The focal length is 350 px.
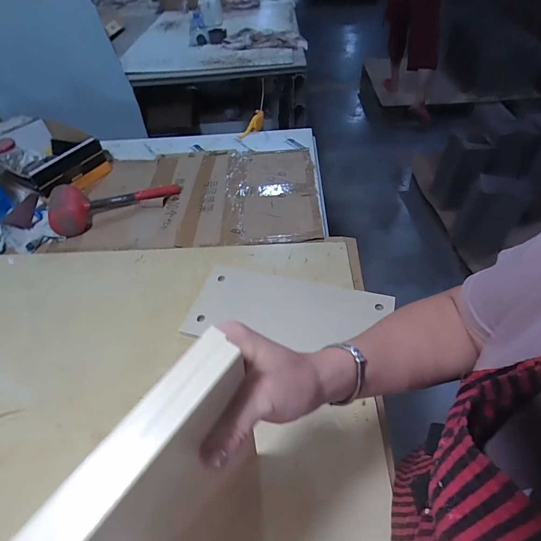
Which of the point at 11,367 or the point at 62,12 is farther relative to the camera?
the point at 62,12

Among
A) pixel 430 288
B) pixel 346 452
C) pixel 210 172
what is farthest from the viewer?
pixel 430 288

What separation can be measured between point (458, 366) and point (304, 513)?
269 mm

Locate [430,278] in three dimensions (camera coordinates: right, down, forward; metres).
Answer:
(0.912, 0.047, 1.969)

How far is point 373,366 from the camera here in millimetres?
287

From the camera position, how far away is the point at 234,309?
63.7 centimetres

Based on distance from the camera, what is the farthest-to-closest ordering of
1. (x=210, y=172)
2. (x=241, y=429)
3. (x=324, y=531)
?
(x=210, y=172) > (x=324, y=531) > (x=241, y=429)

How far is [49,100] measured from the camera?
1.409 meters

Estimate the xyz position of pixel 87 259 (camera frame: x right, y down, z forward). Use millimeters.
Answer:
(-392, -22, 739)

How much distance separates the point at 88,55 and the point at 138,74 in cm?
18.4

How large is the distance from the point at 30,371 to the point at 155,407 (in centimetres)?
54.2

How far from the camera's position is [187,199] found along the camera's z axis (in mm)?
897

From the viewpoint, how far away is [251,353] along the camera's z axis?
0.230 metres

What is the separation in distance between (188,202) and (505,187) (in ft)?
4.443

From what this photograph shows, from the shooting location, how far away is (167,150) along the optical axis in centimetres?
105.7

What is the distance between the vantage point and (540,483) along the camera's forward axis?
0.196 metres

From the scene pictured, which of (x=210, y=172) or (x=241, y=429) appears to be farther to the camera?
(x=210, y=172)

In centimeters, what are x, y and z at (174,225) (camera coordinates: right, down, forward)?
(-23.0, -10.6, 82.2)

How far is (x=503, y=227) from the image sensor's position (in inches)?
63.51

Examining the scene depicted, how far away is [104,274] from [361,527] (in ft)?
2.023

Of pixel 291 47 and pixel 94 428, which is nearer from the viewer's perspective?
pixel 94 428

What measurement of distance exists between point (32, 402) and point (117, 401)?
13.1cm

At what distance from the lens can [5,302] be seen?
2.240 feet
